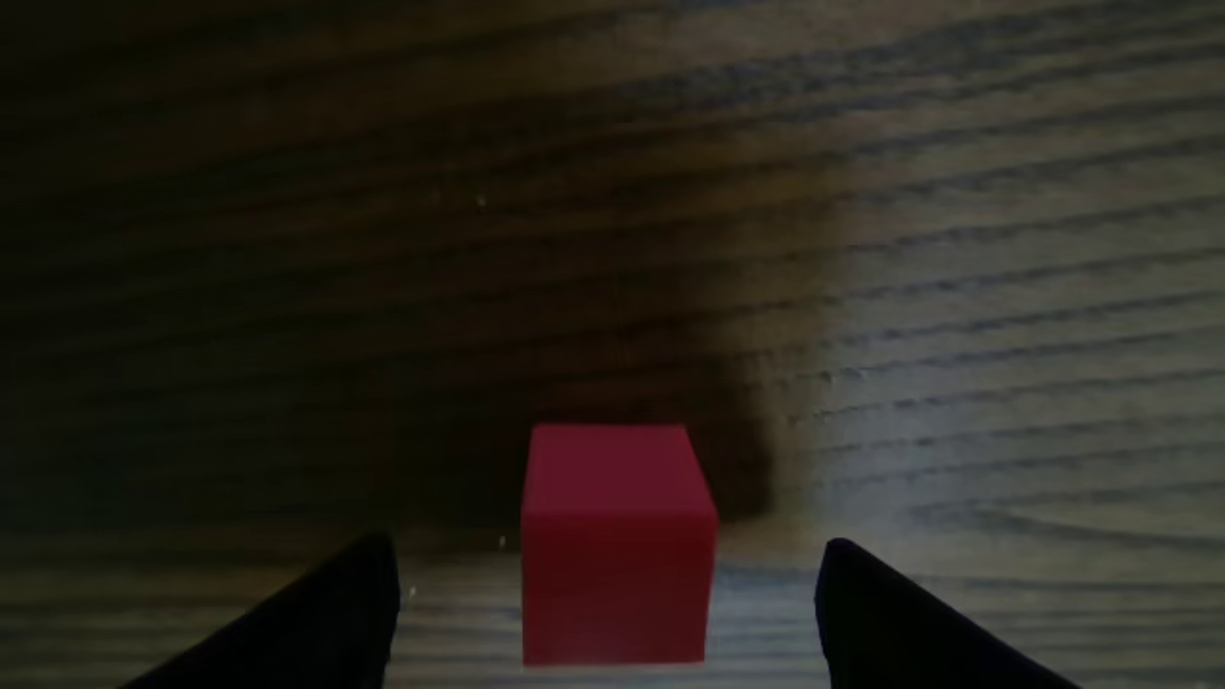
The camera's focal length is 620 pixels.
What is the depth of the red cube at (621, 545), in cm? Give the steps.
True size ≈ 2.4 cm
Edge pixels: (521, 545), (716, 545)
Apparent size = 716 - 521 = 195 px
Distance from the camera = focal length * true size / apparent size = 620 * 2.4 / 195 = 7.6 cm
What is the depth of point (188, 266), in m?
0.095
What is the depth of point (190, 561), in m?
0.111
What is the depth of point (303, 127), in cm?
8.9
